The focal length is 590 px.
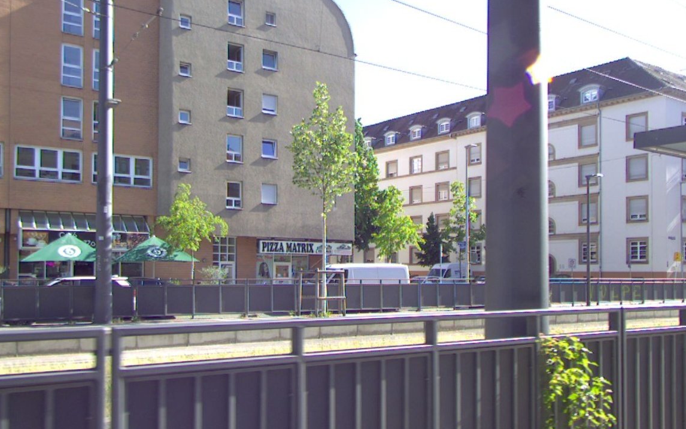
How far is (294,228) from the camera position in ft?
125

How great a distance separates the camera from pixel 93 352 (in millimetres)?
9157

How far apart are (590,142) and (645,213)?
7355mm

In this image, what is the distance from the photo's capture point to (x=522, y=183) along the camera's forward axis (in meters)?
3.55

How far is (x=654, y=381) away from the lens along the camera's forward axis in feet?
11.9

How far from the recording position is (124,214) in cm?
3329

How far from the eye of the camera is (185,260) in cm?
3500

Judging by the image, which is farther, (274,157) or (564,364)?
(274,157)

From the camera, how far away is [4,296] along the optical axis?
12027 mm

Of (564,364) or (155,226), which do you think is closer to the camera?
(564,364)

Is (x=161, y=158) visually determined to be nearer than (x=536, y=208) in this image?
No

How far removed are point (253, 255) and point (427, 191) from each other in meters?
30.6

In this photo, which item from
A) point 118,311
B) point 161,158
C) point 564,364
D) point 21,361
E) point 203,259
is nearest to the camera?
point 564,364

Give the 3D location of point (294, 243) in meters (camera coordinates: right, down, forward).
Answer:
(-3.22, 1.83, 38.09)

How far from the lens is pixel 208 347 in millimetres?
9955

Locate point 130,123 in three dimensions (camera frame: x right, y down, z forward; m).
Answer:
(-12.13, -4.99, 33.07)

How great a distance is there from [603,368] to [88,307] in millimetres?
11992

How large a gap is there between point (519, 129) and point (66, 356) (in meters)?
7.81

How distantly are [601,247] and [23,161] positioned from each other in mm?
43523

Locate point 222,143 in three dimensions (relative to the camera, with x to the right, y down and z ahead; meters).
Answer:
(-7.31, -4.11, 35.60)

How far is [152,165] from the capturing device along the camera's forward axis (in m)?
33.7

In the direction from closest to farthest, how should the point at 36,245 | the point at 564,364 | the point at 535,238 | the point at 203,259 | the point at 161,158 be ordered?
the point at 564,364 → the point at 535,238 → the point at 36,245 → the point at 161,158 → the point at 203,259

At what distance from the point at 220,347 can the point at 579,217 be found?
155ft
